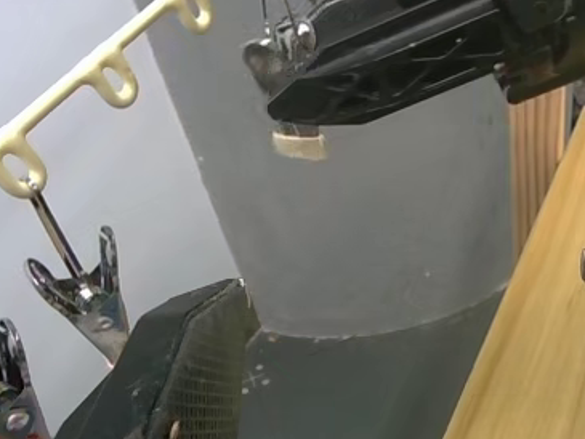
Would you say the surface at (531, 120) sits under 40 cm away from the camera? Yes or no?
No.
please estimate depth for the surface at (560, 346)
Depth: 36 cm.
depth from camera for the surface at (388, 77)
It's roughly 18 cm from the lens.
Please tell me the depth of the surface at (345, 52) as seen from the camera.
18 cm from the camera.
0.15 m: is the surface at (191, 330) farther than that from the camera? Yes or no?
No.
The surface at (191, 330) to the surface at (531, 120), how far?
That's roughly 50 cm.
